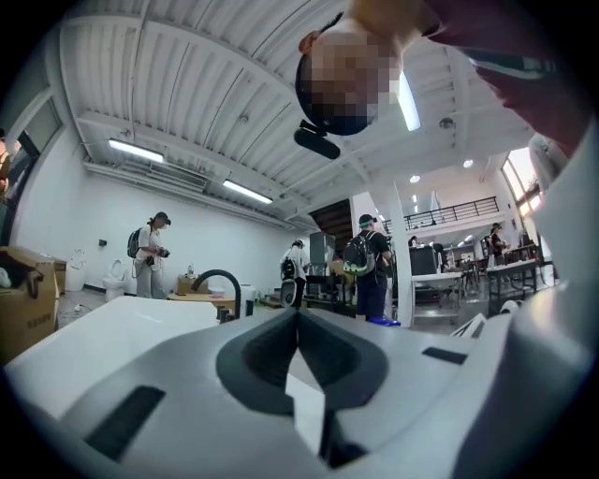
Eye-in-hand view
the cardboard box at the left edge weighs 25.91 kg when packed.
- Need depth of the point at (259, 257) from the camera.
- 4.02 meters.
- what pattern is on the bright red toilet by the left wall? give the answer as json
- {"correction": "the toilet by the left wall is white, not bright red", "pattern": null}
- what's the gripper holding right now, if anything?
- it doesn't clearly look like it's holding any object, though there's a pale pointed shape visible between its dark fingers.
- What's the distance from my viewpoint to the point at (285, 273)?
- 2.48 meters.
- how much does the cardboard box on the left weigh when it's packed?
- it weighs 25.91 kg when packed.
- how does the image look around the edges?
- it's a fisheye view with strong curving and dark, blacked-out corners.
- Is the point at (250, 191) nearer the camera than the spot at (238, 297) is? Return a boolean.
- False
